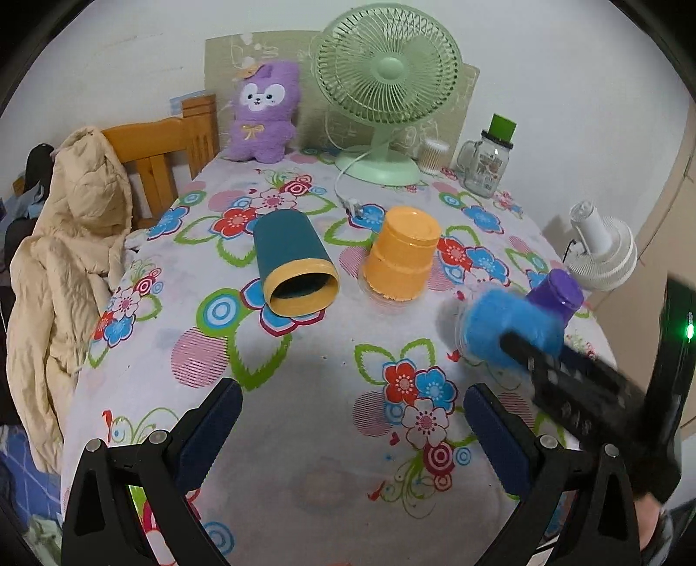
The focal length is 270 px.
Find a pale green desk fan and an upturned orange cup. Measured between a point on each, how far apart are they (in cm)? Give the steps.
Pale green desk fan: pixel (383, 113), depth ≈ 32.7 cm
Upturned orange cup: pixel (403, 261), depth ≈ 23.4 cm
Offset in the image plane ≈ 24.9 cm
Depth offset = 32.7 − 23.4 = 9.3 cm
Straight-line distance = √(offset in the image plane² + depth offset²) = √(24.9² + 9.3²) = 26.6 cm
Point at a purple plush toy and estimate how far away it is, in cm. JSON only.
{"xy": [263, 113], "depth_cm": 38.5}
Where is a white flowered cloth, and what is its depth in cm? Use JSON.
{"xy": [305, 392], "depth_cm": 20.4}
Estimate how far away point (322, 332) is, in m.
0.241
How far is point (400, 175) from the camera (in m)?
0.453
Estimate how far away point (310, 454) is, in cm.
17.3
